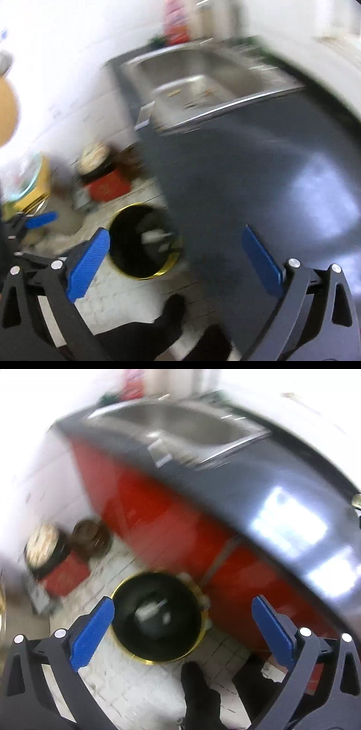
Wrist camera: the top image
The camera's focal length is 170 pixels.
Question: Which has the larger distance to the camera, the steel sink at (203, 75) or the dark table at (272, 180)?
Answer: steel sink

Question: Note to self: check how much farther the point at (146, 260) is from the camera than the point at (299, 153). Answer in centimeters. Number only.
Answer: 39.0

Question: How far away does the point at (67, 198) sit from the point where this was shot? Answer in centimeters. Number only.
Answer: 94.0

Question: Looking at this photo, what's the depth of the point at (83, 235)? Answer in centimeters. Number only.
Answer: 101.7

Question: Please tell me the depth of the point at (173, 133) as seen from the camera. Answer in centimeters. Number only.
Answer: 30.3

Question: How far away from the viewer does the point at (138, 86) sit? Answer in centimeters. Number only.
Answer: 40.3

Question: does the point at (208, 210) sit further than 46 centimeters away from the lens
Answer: no

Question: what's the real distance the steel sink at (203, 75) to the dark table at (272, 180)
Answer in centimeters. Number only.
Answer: 60.9

